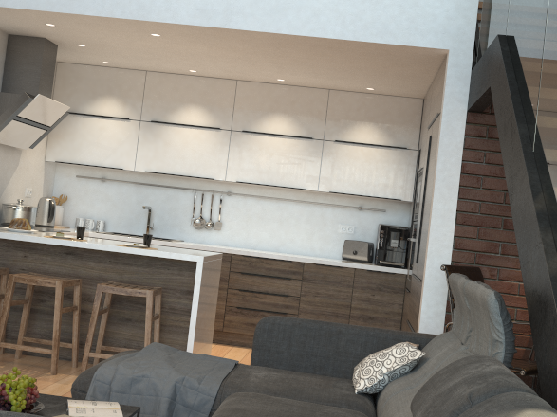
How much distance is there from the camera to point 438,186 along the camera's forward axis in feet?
18.1

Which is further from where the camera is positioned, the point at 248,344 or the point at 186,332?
the point at 248,344

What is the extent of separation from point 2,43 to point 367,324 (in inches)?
151

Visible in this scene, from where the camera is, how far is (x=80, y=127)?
25.9 ft

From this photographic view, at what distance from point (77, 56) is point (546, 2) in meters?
5.00

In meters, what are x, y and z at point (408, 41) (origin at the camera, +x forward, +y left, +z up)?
(5.57, -0.87, 1.12)

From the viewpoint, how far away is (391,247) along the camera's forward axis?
746 centimetres

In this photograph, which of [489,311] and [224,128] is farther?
[224,128]

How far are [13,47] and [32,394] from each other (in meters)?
4.39

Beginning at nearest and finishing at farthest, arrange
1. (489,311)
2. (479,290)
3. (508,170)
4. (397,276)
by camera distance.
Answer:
1. (489,311)
2. (479,290)
3. (508,170)
4. (397,276)

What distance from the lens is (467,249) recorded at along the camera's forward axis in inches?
216

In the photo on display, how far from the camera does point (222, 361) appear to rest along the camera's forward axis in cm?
407

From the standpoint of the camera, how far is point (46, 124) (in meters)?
7.18

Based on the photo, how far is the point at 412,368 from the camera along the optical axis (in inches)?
153

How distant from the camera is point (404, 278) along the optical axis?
7323mm

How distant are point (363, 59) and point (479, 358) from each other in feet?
12.2

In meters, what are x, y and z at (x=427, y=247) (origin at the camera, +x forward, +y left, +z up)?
(5.56, -0.99, -0.26)

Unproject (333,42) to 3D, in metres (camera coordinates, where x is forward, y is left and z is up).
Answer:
(5.72, -0.38, 1.14)

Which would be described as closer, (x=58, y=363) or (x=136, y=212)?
(x=58, y=363)

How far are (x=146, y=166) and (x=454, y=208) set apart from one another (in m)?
3.35

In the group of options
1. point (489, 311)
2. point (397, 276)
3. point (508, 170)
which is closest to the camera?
point (489, 311)

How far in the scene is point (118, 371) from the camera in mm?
3694

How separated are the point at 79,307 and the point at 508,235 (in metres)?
2.90
